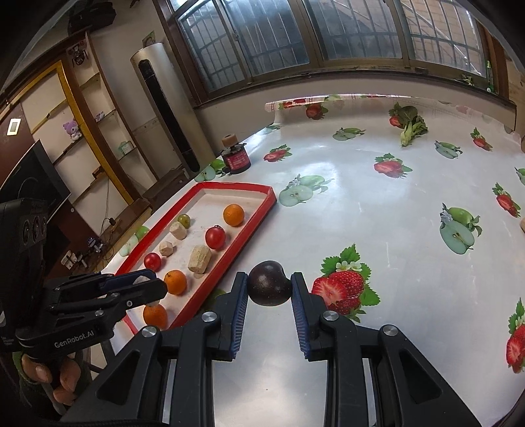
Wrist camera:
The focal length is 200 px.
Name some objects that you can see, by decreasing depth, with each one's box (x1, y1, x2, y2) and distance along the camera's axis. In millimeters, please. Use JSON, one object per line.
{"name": "dark glass bottle", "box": [221, 134, 251, 174], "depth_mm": 439}
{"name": "red and white tray", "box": [116, 181, 276, 334], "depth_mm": 414}
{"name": "green round fruit", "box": [135, 225, 150, 241], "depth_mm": 395}
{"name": "green round fruit", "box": [177, 214, 191, 229], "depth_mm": 358}
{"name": "beige chunk", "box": [170, 221, 187, 240], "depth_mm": 332}
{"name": "beige chunk", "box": [159, 241, 174, 257], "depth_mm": 313}
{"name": "orange fruit", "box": [223, 204, 244, 227], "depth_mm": 310}
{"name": "red round fruit", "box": [205, 225, 226, 250], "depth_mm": 288}
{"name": "beige chunk", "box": [188, 245, 211, 274], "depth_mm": 268}
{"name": "orange fruit", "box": [143, 303, 168, 330], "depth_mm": 209}

